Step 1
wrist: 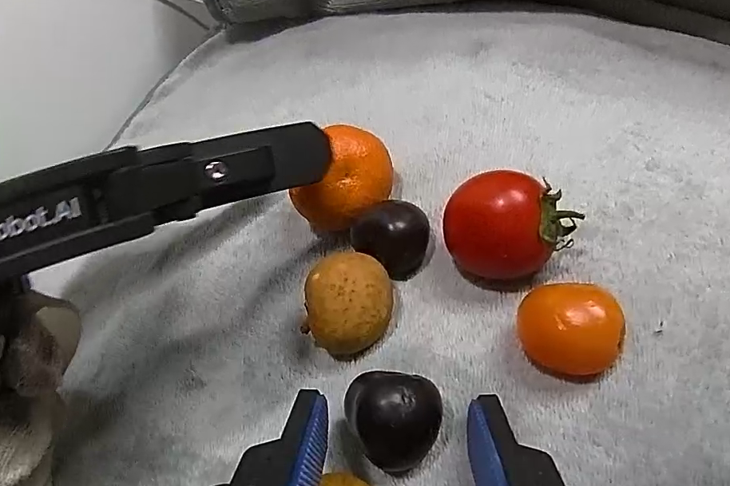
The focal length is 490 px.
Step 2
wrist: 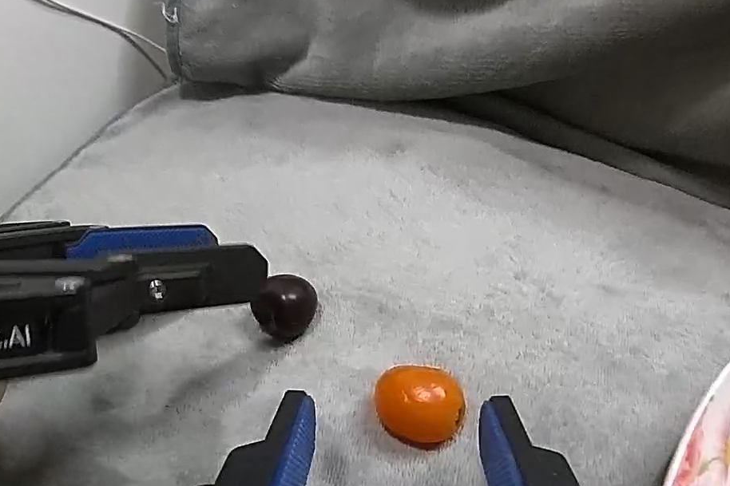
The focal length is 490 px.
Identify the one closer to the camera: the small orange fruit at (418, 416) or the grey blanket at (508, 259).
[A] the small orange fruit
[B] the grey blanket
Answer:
[A]
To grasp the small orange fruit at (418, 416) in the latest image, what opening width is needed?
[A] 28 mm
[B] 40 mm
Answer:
[A]
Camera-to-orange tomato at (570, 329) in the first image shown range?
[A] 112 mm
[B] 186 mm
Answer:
[A]
